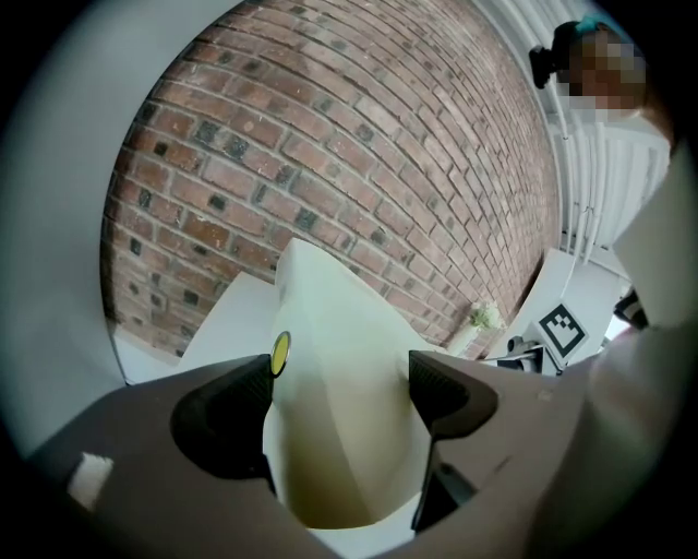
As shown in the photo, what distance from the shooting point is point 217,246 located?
295mm

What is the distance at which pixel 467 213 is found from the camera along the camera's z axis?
465 mm

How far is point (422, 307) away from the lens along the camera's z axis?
0.57 meters

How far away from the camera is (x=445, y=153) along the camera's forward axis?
35.9 centimetres

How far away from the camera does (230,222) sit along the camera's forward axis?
28.7 cm

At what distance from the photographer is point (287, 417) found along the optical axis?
67 mm

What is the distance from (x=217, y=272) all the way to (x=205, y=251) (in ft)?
0.17

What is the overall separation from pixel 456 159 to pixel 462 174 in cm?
5.2

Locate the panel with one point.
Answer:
(337, 328)

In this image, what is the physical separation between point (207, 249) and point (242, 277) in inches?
4.01

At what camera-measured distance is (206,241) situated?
0.28 meters

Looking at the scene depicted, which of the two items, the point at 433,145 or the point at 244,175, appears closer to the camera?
the point at 244,175

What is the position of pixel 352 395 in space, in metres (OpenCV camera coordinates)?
(0.003, 0.060, 0.072)

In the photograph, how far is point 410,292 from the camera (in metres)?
0.52

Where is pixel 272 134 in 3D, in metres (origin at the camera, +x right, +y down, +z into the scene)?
(-0.144, -0.278, 0.245)

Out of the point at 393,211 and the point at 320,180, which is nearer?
the point at 320,180

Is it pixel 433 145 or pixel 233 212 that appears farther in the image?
pixel 433 145

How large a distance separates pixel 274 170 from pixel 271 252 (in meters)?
0.17
